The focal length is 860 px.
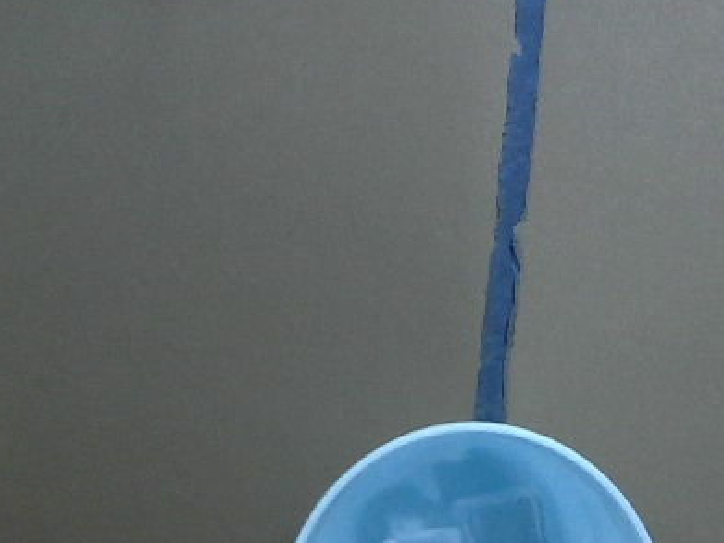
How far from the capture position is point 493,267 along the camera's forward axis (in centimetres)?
26.0

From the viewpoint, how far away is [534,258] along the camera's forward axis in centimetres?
26.0

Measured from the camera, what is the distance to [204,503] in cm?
25.7

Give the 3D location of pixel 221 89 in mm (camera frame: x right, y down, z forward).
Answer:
(-44, -57, 269)

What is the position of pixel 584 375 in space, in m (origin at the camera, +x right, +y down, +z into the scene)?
(0.067, 0.031, 0.256)

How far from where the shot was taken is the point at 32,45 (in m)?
0.27

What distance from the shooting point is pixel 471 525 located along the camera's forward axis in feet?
0.79

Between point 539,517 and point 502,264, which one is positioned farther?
point 502,264

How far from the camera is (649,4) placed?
26.6cm

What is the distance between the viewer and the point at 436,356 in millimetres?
259

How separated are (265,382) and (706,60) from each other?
17.1cm

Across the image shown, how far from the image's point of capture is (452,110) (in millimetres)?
266

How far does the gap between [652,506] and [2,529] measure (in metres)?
0.19

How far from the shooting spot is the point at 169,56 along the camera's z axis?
271 mm

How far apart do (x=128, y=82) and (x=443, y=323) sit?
123 millimetres

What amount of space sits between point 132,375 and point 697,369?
0.557 feet

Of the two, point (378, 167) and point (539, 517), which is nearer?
point (539, 517)

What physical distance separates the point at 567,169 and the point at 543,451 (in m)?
0.10

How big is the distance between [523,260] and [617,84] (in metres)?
0.06

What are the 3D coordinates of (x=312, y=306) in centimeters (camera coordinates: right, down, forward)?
(-1.5, 1.1, 26.2)

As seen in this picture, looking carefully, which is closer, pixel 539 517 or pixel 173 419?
pixel 539 517
